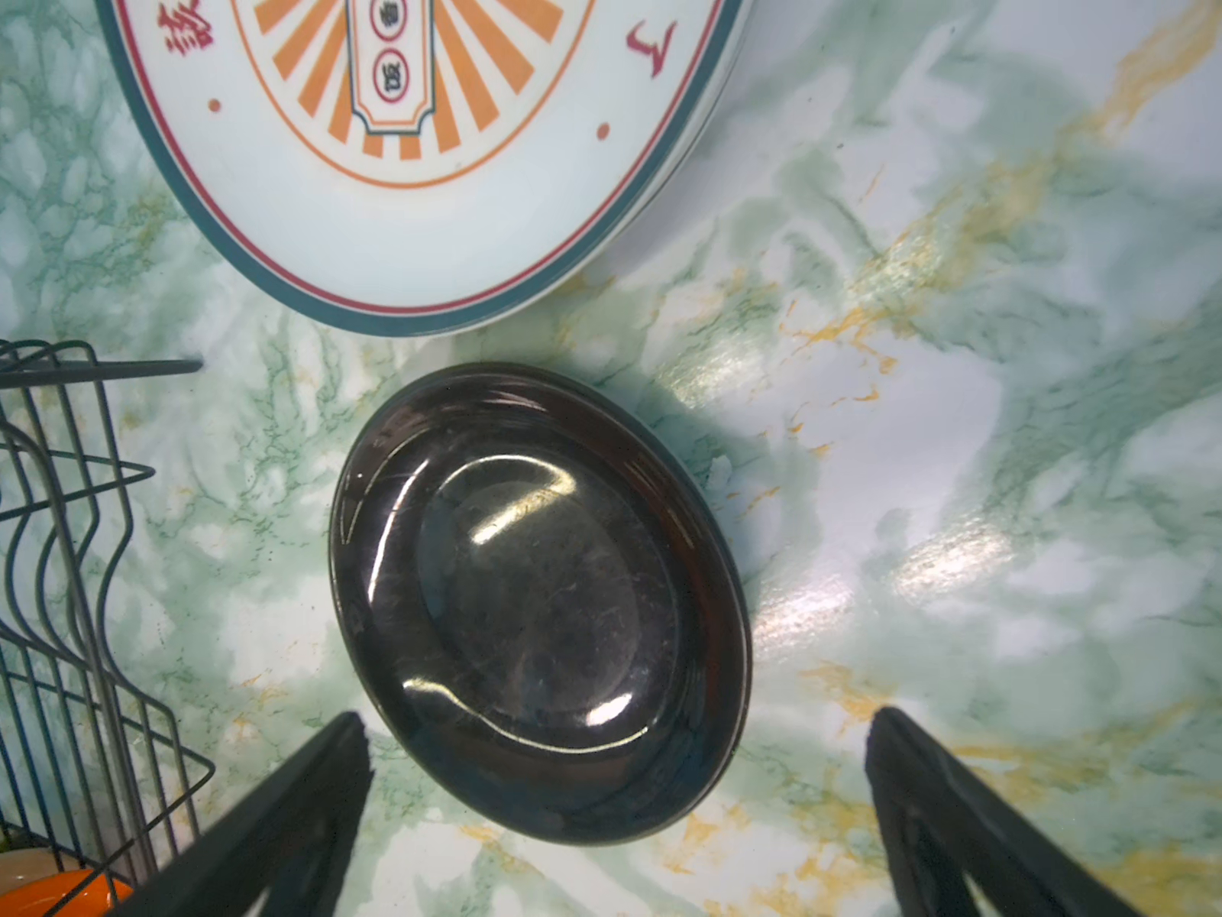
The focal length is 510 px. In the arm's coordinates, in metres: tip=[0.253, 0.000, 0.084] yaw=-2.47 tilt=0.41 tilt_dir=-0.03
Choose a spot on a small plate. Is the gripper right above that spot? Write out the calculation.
Small plate: at (408, 154)
Spot straight below the gripper: (675, 586)
Error right in the image ~ -0.070 m
Error up in the image ~ 0.112 m
Image right, in the arm's axes = (cos(yaw), sin(yaw)) = (cos(-2.47), sin(-2.47)) = (-0.783, -0.622)
Image up, in the arm's axes = (-sin(yaw), cos(yaw)) = (0.622, -0.783)
Move = error right * image right + error up * image up = -0.070 * (-0.783, -0.622) + 0.112 * (0.622, -0.783) = (0.124, -0.044) m
Goal = tip + move = (0.253, 0.000) + (0.124, -0.044) = (0.377, -0.044) m
Length of the move = sqrt(0.124**2 + (-0.044)**2) = 0.132 m
Lined up (within 0.02 m)? 0.132 >= 0.02, so no
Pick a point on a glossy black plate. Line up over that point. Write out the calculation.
Glossy black plate: at (536, 575)
Spot straight below the gripper: (675, 586)
Error right in the image ~ -0.050 m
Error up in the image ~ -0.009 m (as if seen from straight overhead; perspective puts the point's pixel above the landing spot)
Image right, in the arm's axes = (cos(yaw), sin(yaw)) = (cos(-2.47), sin(-2.47)) = (-0.783, -0.622)
Image up, in the arm's axes = (-sin(yaw), cos(yaw)) = (0.622, -0.783)
Move = error right * image right + error up * image up = -0.050 * (-0.783, -0.622) + (-0.009) * (0.622, -0.783) = (0.034, 0.038) m
Goal = tip + move = (0.253, 0.000) + (0.034, 0.038) = (0.287, 0.038) m
Length of the move = sqrt(0.034**2 + 0.038**2) = 0.051 m
Already lined up (within 0.02 m)? 0.051 >= 0.02, so no
